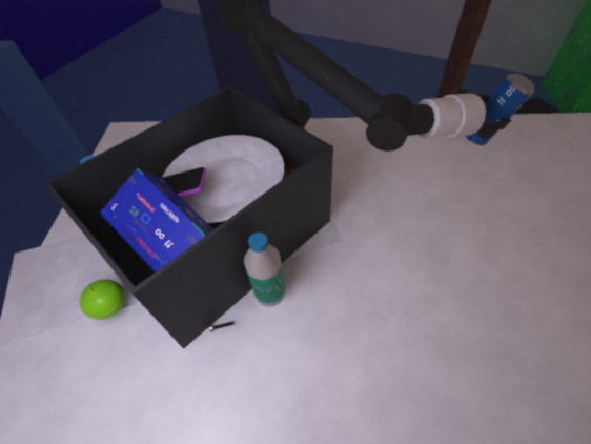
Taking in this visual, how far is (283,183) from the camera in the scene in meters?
0.578

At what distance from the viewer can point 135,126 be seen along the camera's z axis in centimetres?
106.0

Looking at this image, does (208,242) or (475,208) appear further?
(475,208)

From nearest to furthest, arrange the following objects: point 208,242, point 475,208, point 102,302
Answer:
1. point 208,242
2. point 102,302
3. point 475,208

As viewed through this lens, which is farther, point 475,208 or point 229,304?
point 475,208

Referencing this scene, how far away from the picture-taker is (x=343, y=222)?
0.799m

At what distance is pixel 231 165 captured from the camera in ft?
2.367

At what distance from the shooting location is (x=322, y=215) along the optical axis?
0.753m

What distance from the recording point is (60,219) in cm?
84.9

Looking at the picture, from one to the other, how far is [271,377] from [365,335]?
0.182 metres

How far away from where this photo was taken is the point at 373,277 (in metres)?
0.708

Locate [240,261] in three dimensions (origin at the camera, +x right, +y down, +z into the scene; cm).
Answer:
(-9.6, 6.9, 61.4)

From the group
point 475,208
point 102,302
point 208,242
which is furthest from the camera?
point 475,208

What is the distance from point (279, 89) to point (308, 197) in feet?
0.916

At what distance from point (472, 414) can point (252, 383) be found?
36.1 centimetres

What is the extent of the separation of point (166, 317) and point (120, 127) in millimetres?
741

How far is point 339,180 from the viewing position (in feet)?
2.894

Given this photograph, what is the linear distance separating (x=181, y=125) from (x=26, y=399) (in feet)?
1.817

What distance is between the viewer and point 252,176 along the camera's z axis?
0.694 metres

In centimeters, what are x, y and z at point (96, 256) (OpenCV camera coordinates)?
(-43.2, 7.4, 77.7)

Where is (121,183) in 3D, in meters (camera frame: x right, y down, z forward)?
(-0.343, -0.076, 0.703)

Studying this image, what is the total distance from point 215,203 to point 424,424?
0.514 meters
